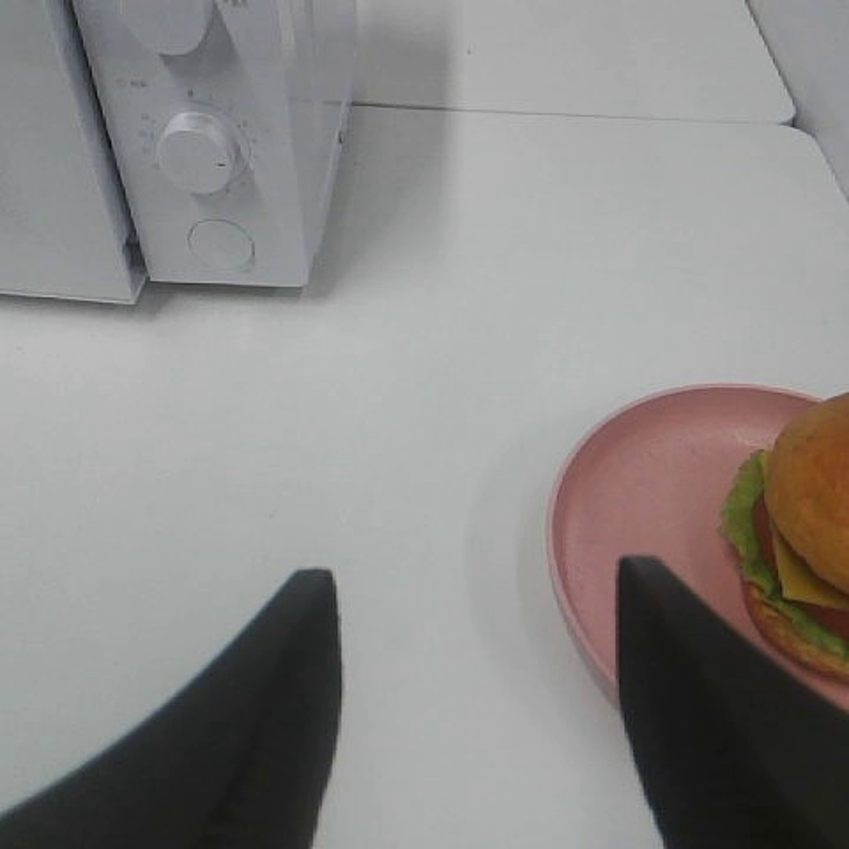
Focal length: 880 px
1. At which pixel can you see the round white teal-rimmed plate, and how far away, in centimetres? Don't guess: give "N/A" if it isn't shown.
N/A
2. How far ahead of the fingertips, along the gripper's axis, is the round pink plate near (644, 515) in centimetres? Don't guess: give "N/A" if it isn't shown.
Around 27.1cm forward.
